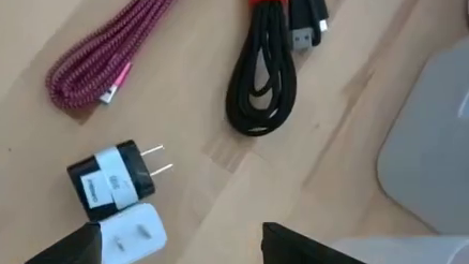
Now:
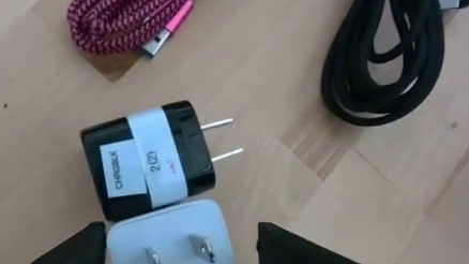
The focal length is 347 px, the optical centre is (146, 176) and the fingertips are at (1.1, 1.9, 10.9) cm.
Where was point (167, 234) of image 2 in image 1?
[126, 226]
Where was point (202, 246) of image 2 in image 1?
[144, 230]
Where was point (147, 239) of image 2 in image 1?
[114, 230]
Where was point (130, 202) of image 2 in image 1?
[103, 209]
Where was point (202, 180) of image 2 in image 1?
[146, 189]
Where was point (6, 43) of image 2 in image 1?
[5, 105]
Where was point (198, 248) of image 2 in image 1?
[142, 231]
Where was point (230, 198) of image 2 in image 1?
[168, 196]
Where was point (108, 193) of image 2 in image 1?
[89, 205]
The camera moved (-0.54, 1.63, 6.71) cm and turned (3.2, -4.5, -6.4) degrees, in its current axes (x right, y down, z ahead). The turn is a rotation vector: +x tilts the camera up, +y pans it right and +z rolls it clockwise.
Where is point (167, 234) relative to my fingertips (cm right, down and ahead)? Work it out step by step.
Match in image 1: (126, 226)
Lens distortion: small
Without the rotation = (126, 226) rotated by (-3.2, 4.5, 6.4) degrees = (147, 245)
Shift in x = 147 - 167 = -20 px
Pixels from centre = 147 - 146 = 1 px
Depth = (focal length × move right - pixels from centre × move ahead) / shift = (347 × (-0.54) - 1 × 6.71) / (-20) = (-187.38 - 6.71) / (-20) = -194.09 / (-20) = 9.7 cm
Right of the camera = (x - centre x) × depth / focal length = (167 - 146) × 9.7 / 347 = 0.6 cm
Down from the camera = (y - centre y) × depth / focal length = (234 - 176) × 9.7 / 347 = 1.6 cm
From the fingertips = (right, down, depth) - fingertips = (0.6, 1.6, 9.7) - (1.1, 1.9, 10.9) = (-0.5, -0.3, -1.2) cm
Is that point where the fingertips would close? yes
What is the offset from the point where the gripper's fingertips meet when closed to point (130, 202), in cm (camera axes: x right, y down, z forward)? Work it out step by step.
Match in image 1: (103, 209)
Lens distortion: small
Without the rotation = (103, 209) rotated by (-3.2, 4.5, 6.4) degrees = (126, 225)
Shift in y = 225 - 202 = 23 px
Pixels from centre = 225 - 176 = 49 px
Depth = (focal length × move down - pixels from centre × move ahead) / shift = (347 × 1.63 - 49 × 6.71) / 23 = (565.61 - 328.79) / 23 = 236.82 / 23 = 10.3 cm
Right of the camera = (x - centre x) × depth / focal length = (130 - 146) × 10.3 / 347 = -0.5 cm
Down from the camera = (y - centre y) × depth / focal length = (202 - 176) × 10.3 / 347 = 0.8 cm
From the fingertips = (right, down, depth) - fingertips = (-0.5, 0.8, 10.3) - (1.1, 1.9, 10.9) = (-1.6, -1.1, -0.6) cm
Is that point where the fingertips would close? maybe
